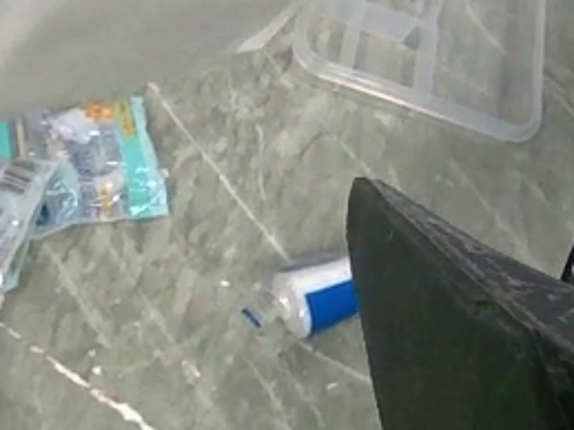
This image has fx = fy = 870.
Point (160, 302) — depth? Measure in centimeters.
around 45.3 cm
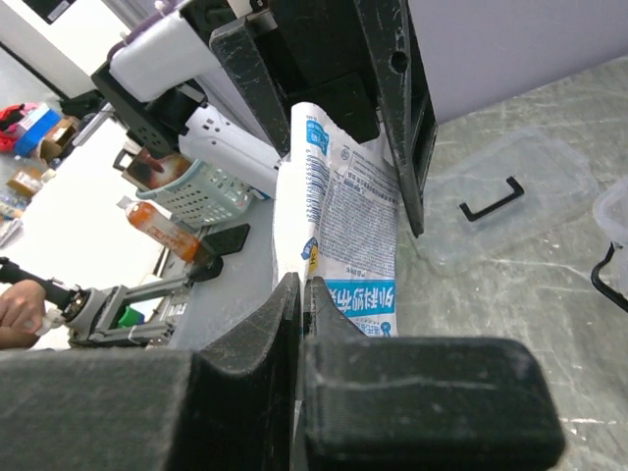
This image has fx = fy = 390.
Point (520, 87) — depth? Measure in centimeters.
around 64.3 cm
